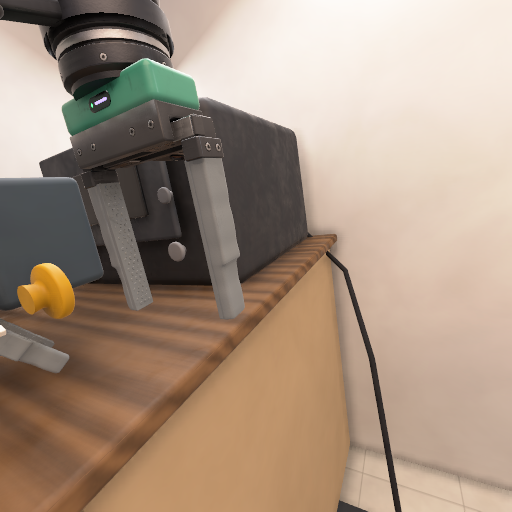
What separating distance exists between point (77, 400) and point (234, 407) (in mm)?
214

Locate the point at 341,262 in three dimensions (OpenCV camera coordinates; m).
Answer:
(0.295, 0.022, 0.931)

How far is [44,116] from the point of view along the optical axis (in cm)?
88.9

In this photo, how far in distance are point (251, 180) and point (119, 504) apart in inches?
20.48

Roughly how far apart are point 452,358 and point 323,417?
0.449 m

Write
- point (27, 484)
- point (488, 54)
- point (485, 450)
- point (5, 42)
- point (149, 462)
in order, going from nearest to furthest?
point (27, 484)
point (149, 462)
point (488, 54)
point (5, 42)
point (485, 450)

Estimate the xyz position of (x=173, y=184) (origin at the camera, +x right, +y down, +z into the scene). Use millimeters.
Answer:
(-161, -139, 526)

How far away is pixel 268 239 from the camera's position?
636mm

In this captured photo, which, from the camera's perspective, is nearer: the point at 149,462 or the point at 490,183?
the point at 149,462

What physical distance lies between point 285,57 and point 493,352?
3.569 feet

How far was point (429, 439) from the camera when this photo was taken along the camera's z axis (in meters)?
0.954

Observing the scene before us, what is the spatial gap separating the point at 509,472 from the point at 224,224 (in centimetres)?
129.5

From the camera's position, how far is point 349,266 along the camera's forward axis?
922 millimetres

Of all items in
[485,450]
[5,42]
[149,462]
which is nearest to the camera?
[149,462]

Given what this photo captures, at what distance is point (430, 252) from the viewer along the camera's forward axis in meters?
0.801

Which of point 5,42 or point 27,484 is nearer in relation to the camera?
point 27,484

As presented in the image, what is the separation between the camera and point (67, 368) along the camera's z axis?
0.329 m

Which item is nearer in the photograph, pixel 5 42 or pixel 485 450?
pixel 5 42

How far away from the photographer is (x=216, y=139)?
6.06 inches

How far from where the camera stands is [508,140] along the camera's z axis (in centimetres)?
66.2

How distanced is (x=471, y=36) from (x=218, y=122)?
0.667 m

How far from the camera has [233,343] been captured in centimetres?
35.2

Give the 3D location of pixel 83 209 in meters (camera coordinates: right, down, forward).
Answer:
(-0.211, -0.057, 0.330)
